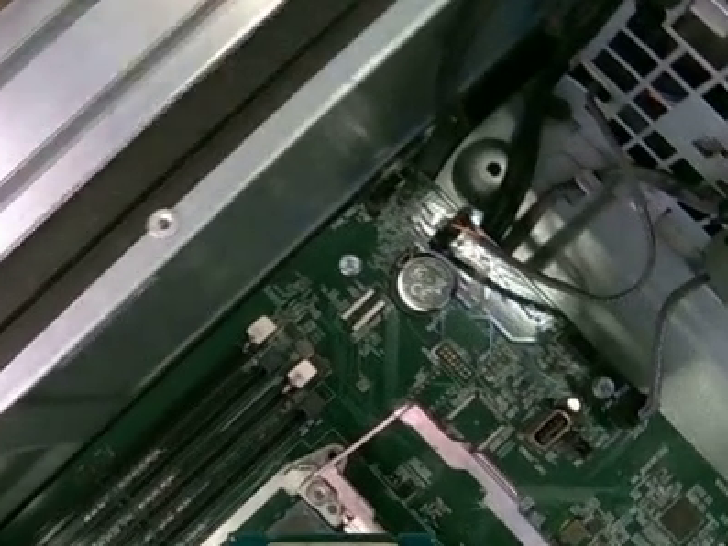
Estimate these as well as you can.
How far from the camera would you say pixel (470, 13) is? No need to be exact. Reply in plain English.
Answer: Measured from the camera, pixel (470, 13) is 0.18 m away.
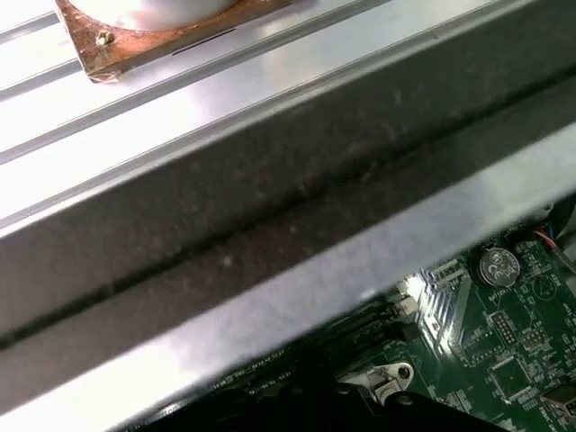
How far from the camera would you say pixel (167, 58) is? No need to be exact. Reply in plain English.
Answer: Measured from the camera, pixel (167, 58) is 0.23 m away.
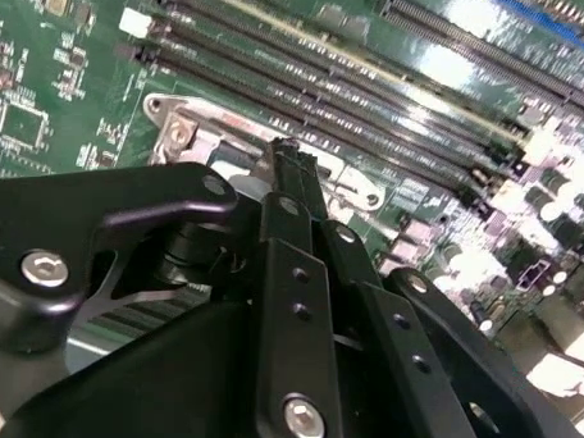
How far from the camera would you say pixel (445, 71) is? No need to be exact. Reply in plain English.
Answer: Measured from the camera, pixel (445, 71) is 0.19 m away.
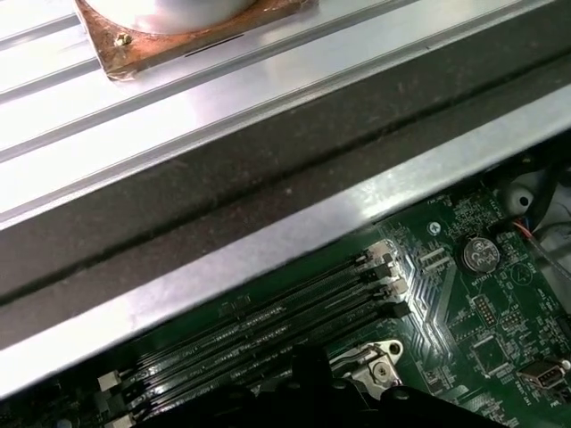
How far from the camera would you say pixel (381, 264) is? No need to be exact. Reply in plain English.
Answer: Measured from the camera, pixel (381, 264) is 0.18 m away.
